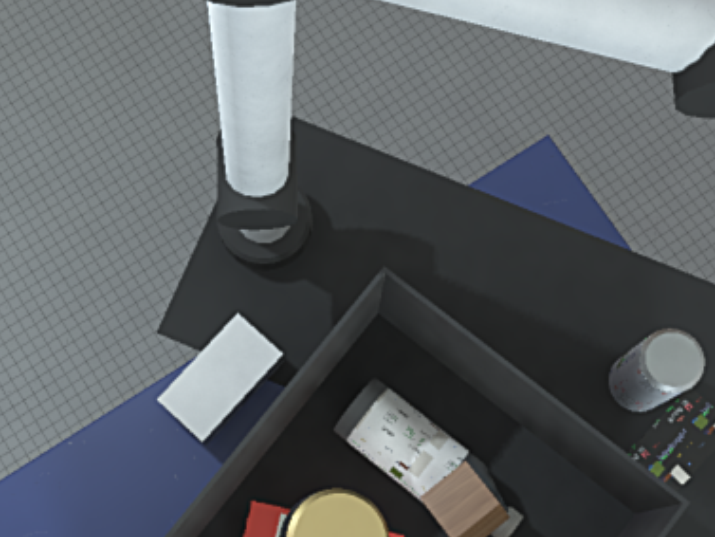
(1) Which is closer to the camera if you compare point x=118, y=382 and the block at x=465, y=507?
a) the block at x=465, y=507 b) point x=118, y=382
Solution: a
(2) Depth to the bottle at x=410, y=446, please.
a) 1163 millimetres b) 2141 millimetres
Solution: a
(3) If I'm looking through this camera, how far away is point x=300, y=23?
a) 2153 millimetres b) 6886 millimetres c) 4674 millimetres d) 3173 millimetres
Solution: a
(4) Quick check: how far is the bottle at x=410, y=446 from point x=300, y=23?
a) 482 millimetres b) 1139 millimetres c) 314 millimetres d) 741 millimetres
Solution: b
